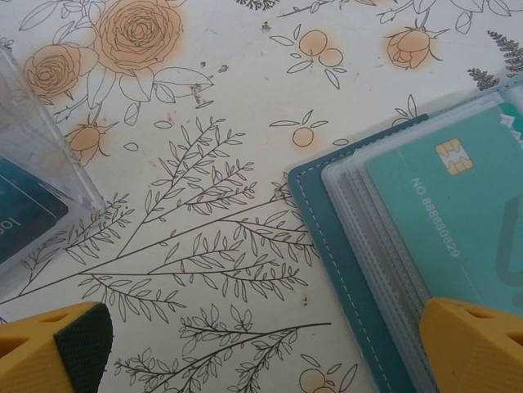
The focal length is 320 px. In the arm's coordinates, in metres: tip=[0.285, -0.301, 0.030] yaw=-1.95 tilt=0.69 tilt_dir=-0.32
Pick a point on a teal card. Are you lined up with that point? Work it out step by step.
Teal card: pixel (441, 221)
Spot straight below the gripper: (267, 309)
Error right in the image ≈ 0.058 m
Error up in the image ≈ 0.027 m
Image right, in the arm's axes = (cos(yaw), sin(yaw)) = (cos(-1.95), sin(-1.95)) = (-0.370, -0.929)
Image up, in the arm's axes = (-sin(yaw), cos(yaw)) = (0.929, -0.370)
Move = error right × image right + error up × image up = 0.058 × (-0.370, -0.929) + 0.027 × (0.929, -0.370) = (0.004, -0.064) m
New position = tip + move = (0.285, -0.301) + (0.004, -0.064) = (0.289, -0.365) m
Distance to move = √(0.004² + (-0.064)²) = 0.064 m
Lined up (within 0.02 m)? 0.064 ≥ 0.02, so no
